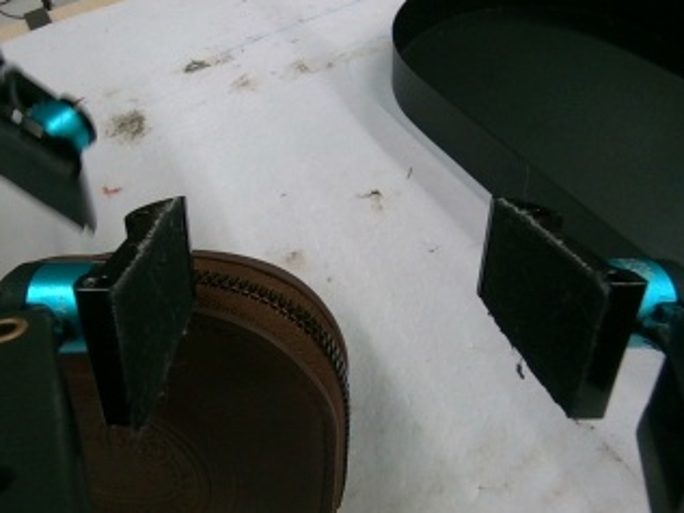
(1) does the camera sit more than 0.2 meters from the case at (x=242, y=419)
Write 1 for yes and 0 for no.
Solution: 0
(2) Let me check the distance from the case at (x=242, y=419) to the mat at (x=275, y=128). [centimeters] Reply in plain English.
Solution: The 3D distance between the case at (x=242, y=419) and the mat at (x=275, y=128) comes to 18.8 centimeters.
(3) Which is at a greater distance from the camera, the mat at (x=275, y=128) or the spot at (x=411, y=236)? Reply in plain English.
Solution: In this photo, of the mat at (x=275, y=128) and the spot at (x=411, y=236), the more distant one is the mat at (x=275, y=128).
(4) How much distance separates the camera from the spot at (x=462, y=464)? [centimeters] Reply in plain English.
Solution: In this image, the depth of the spot at (x=462, y=464) is roughly 15.2 centimeters.
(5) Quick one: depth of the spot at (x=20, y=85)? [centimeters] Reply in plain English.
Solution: Looking through the camera, the spot at (x=20, y=85) is about 12.2 centimeters away.
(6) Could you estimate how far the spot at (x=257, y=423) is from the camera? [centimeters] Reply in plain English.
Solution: Measured from the camera, the spot at (x=257, y=423) is 10.7 centimeters away.
